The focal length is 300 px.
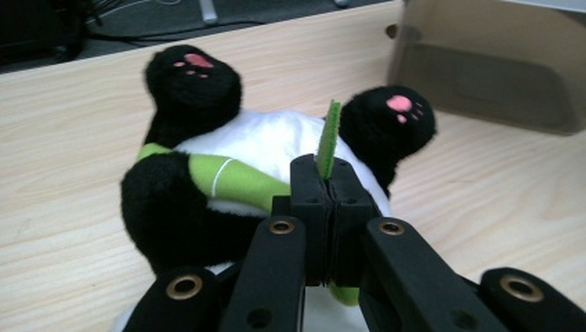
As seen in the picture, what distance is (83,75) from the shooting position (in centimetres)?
34.1

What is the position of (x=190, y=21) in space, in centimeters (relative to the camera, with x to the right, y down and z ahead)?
(-54.8, -76.9, 158.5)

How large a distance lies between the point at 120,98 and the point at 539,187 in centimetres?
41.4

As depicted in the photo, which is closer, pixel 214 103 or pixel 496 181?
pixel 214 103

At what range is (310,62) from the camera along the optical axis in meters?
0.360

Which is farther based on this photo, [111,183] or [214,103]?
[111,183]

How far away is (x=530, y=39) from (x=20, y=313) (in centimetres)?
41.7

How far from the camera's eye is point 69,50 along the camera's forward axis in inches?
54.30

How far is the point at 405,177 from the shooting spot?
264mm

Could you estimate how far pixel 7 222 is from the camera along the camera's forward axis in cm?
23.4

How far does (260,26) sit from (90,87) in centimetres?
22.0

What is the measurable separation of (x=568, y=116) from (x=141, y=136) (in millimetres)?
408

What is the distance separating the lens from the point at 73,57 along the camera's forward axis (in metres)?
1.373

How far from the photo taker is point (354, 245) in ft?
0.271

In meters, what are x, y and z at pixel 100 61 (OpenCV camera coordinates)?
(-0.231, -0.125, 0.356)

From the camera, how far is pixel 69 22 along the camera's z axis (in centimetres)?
136.4

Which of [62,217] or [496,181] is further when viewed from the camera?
[496,181]
